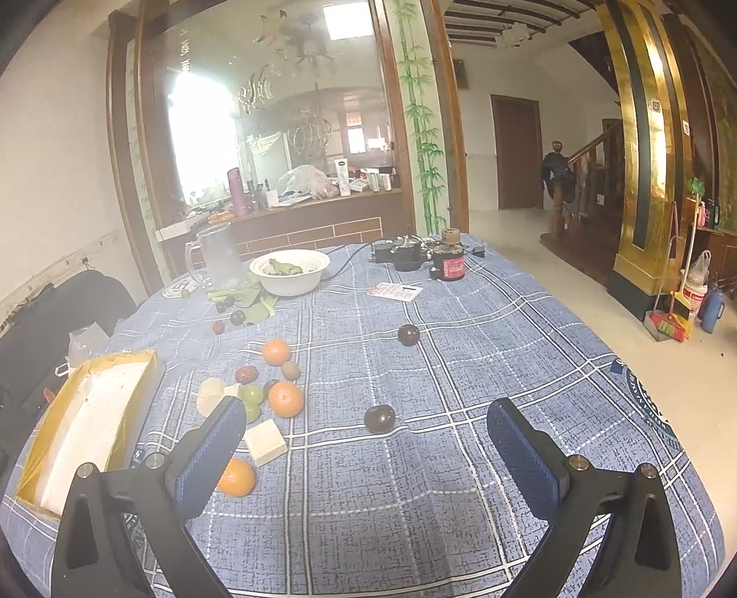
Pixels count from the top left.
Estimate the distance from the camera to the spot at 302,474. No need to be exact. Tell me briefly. The spot at 302,474 sits about 0.21 m away.
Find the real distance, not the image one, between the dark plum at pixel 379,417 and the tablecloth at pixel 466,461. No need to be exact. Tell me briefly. Around 0.08 m.
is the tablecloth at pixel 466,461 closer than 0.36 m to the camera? yes
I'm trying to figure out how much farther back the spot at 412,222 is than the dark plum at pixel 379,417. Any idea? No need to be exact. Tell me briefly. Close to 1.02 m.
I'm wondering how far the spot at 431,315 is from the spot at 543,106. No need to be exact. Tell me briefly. It comes to 5.25 m.
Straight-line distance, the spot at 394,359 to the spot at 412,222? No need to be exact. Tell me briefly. roughly 1.02 m
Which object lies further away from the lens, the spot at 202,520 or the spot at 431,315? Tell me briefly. The spot at 431,315 is further.
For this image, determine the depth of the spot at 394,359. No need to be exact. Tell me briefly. I'd estimate 0.34 m.
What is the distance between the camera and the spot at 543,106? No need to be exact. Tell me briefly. The depth is 3.40 m.
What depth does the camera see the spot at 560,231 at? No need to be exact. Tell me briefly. 2.79 m.
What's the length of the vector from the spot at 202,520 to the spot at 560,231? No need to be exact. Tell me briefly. 3.68 m
